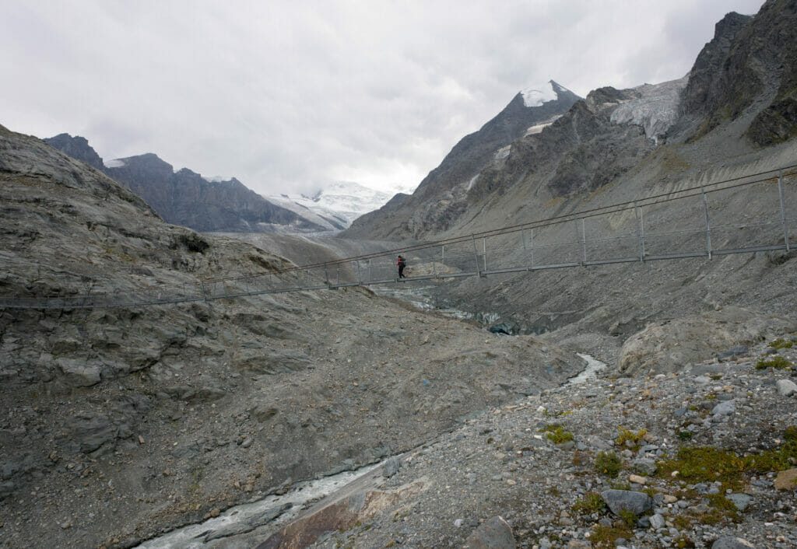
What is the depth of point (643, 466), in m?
6.13
